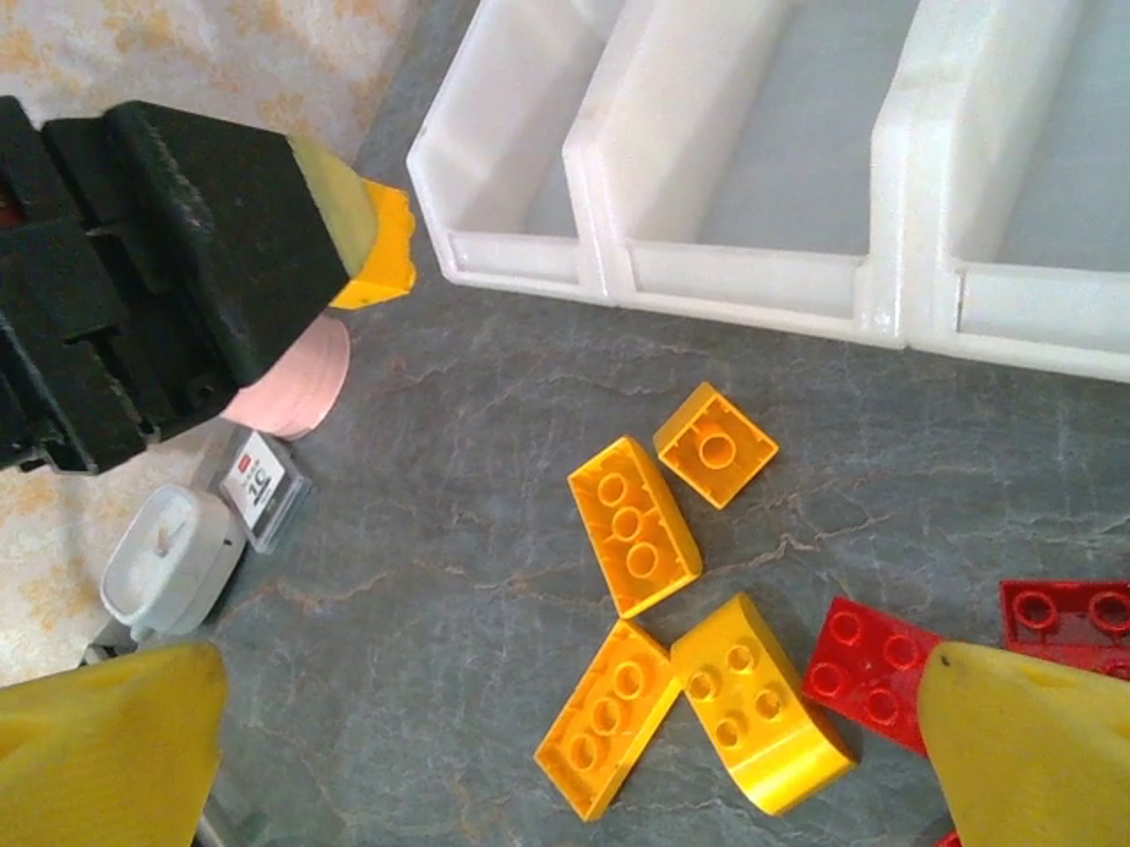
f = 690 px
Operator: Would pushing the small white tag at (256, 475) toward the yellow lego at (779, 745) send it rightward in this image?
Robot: yes
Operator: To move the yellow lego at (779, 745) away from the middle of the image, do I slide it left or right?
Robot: right
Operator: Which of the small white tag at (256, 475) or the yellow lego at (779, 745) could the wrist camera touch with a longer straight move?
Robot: the small white tag
